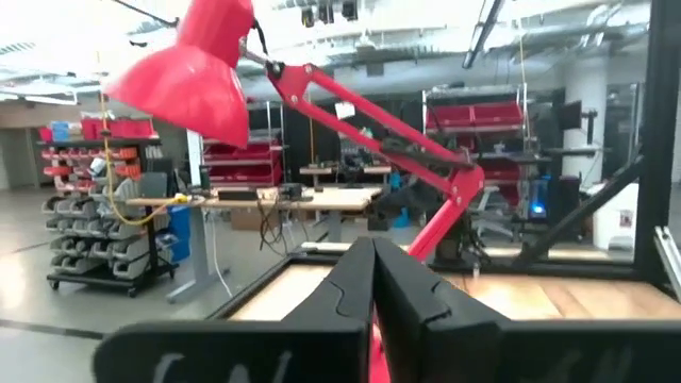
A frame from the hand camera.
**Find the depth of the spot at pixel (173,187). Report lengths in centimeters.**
260.0 centimeters

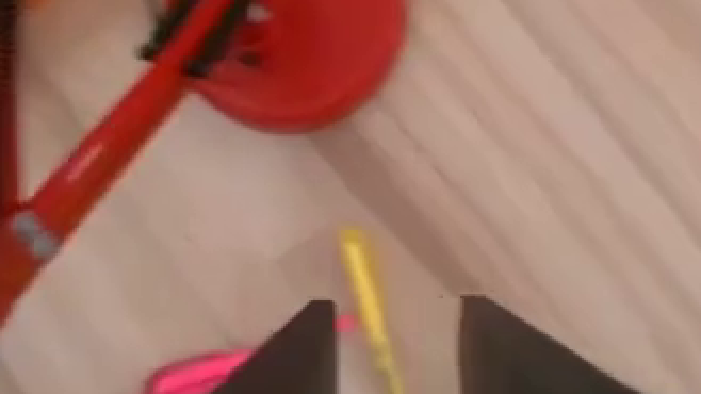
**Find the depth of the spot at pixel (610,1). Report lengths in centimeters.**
40.9 centimeters

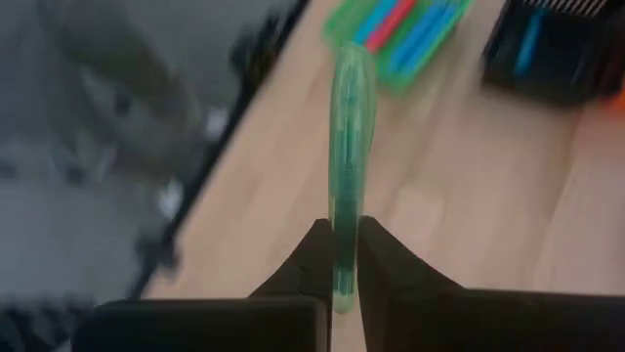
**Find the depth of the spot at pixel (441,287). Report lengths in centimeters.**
6.0 centimeters

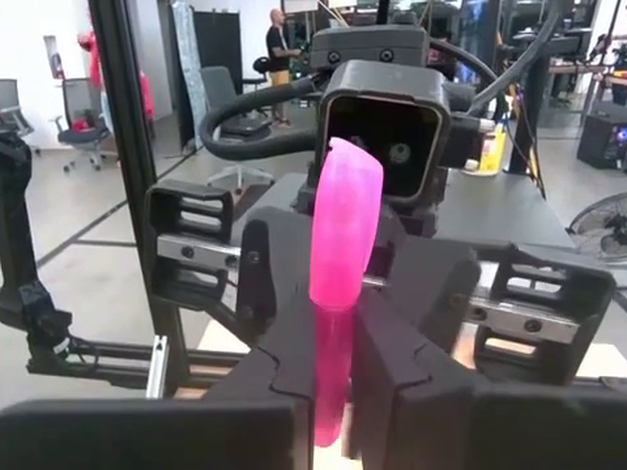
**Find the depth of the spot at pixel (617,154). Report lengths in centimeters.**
450.7 centimeters

